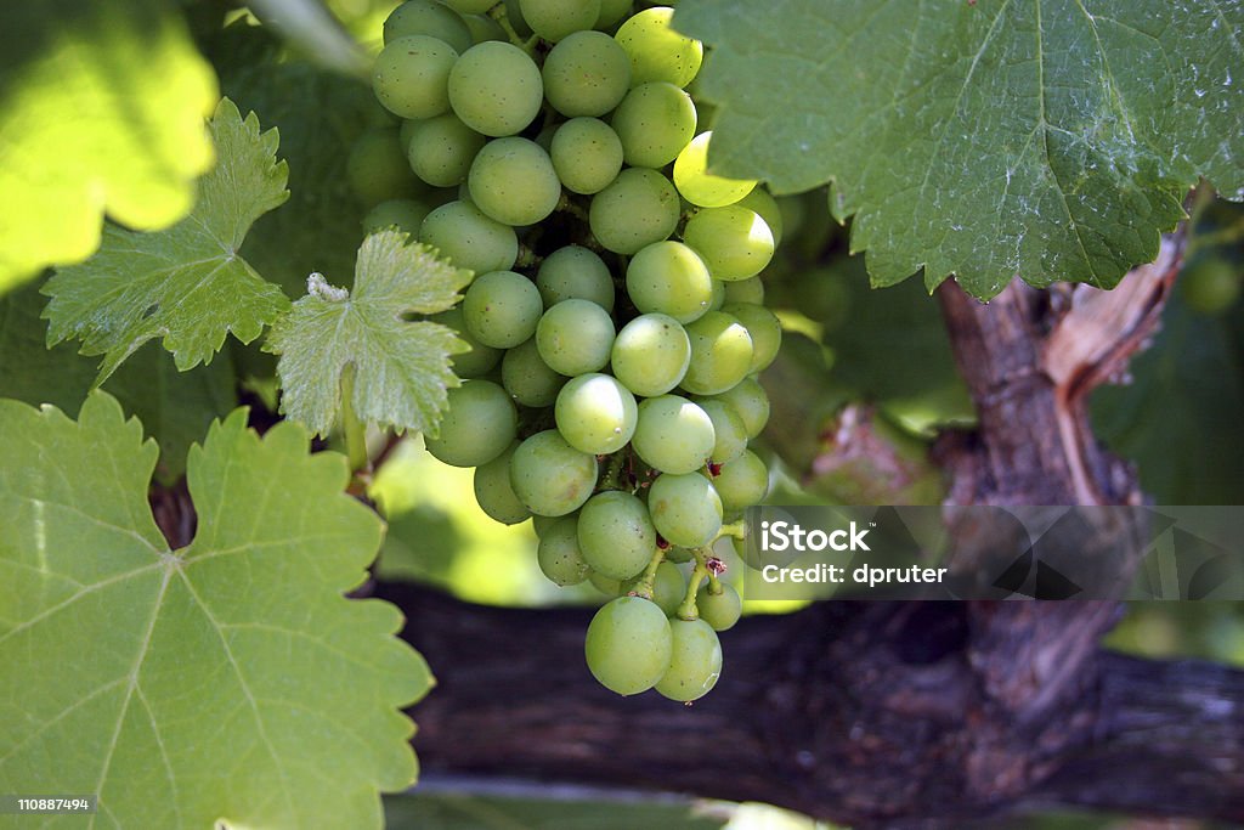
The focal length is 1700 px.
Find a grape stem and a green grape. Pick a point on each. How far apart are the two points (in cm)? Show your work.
Grape stem: pixel (352, 424), depth ≈ 27.5 cm
Green grape: pixel (628, 644), depth ≈ 22.4 cm
Difference across the image ≈ 5.3 cm
Depth difference = 27.5 − 22.4 = 5.1 cm
Total distance = √(difference across the image² + depth difference²) = √(5.3² + 5.1²) = 7.4 cm
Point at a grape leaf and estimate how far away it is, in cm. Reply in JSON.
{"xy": [180, 265], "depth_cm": 24.9}
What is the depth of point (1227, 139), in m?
0.25
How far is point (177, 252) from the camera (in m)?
0.25
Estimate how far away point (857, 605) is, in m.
0.34
